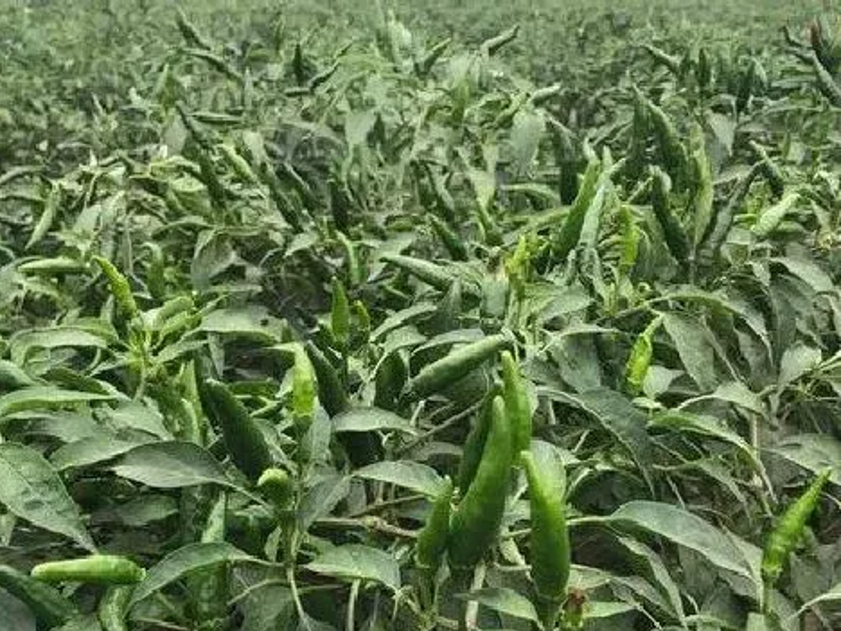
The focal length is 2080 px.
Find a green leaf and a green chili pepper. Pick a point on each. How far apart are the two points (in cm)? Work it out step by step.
Green leaf: pixel (683, 533), depth ≈ 83.0 cm
Green chili pepper: pixel (547, 538), depth ≈ 76.4 cm
Offset across the image ≈ 6.1 cm
Depth offset = 83.0 − 76.4 = 6.6 cm
Straight-line distance = √(offset across the image² + depth offset²) = √(6.1² + 6.6²) = 9.0 cm
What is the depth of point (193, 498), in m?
0.865
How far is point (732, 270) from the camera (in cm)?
109.9
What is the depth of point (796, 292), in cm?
109.1
